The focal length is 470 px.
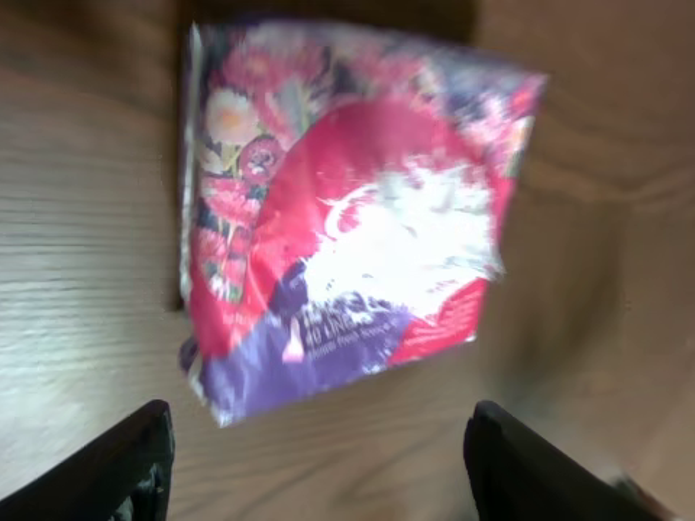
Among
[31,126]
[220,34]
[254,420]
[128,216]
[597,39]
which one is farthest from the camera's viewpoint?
[597,39]

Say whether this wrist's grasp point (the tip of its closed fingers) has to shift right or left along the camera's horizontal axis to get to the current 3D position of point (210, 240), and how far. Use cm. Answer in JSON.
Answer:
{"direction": "left", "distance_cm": 3.0}

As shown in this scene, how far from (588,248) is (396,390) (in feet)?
0.63

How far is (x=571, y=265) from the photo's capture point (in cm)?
36.6

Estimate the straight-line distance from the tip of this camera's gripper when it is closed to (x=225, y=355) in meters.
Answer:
0.05

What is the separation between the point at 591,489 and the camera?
0.204 ft

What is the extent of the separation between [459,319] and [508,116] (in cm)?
8.1

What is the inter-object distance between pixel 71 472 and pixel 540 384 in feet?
1.44

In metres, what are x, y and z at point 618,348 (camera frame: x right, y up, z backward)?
(0.290, -0.094, -0.519)

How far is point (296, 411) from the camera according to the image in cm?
25.5

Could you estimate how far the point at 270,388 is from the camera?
0.493 feet

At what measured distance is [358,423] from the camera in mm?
295

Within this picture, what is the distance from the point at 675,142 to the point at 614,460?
0.56 meters

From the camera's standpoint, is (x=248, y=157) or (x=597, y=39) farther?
(x=597, y=39)

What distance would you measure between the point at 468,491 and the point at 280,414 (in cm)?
29.0

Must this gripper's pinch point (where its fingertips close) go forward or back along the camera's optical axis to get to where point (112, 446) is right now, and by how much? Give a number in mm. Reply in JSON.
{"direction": "back", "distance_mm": 22}

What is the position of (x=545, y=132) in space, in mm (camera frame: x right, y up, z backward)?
(111, 73, -272)

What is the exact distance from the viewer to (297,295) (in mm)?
140

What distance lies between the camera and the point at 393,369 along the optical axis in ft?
0.95

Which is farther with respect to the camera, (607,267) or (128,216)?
(607,267)

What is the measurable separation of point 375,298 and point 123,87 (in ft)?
0.34

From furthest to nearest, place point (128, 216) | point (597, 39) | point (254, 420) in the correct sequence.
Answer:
point (597, 39) → point (254, 420) → point (128, 216)

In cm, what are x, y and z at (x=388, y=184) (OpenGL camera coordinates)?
(1.1, 2.1, -13.2)

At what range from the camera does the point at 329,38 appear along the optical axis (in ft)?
0.37

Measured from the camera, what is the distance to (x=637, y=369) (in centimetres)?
59.9

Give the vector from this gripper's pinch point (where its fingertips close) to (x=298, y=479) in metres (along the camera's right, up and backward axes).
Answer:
(-0.024, -0.101, -0.191)

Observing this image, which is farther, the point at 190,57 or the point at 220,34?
the point at 190,57
